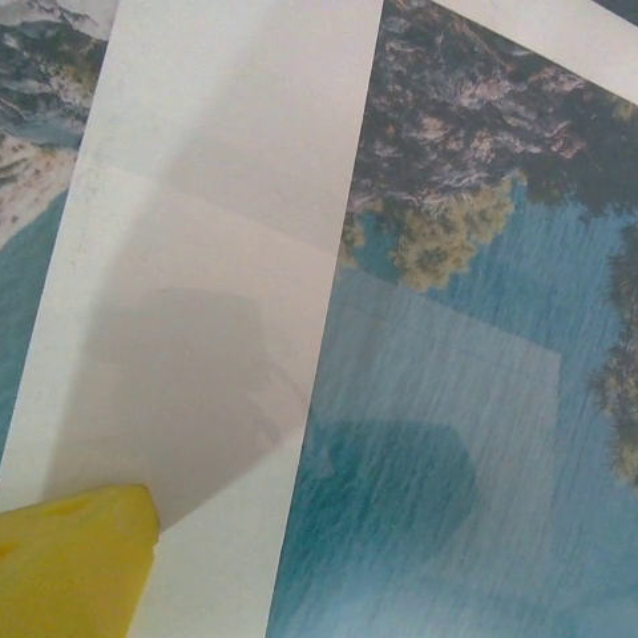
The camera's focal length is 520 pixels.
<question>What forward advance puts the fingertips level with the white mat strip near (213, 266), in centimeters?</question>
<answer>2.6 centimeters</answer>
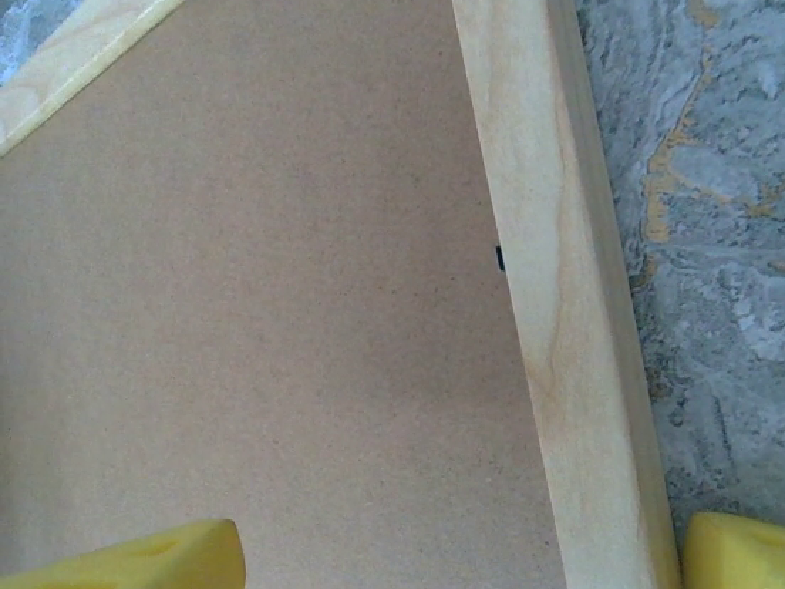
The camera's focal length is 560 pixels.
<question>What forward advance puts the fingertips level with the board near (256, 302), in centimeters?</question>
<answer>6.6 centimeters</answer>
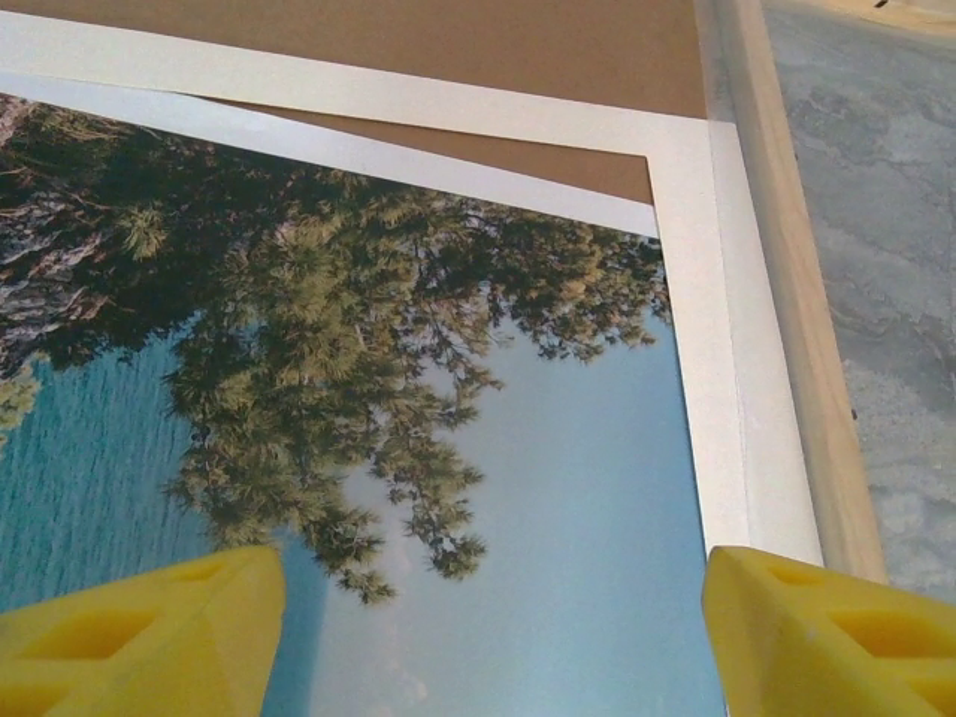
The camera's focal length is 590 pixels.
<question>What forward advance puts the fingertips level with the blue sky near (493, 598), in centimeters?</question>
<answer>6.7 centimeters</answer>
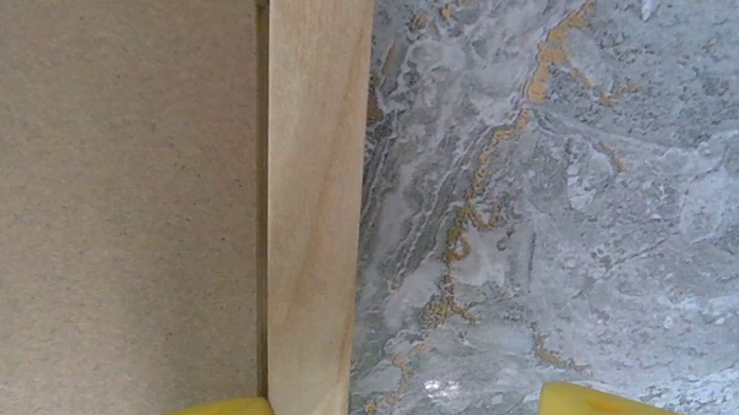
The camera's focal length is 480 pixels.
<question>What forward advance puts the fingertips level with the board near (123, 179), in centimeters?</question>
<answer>0.8 centimeters</answer>
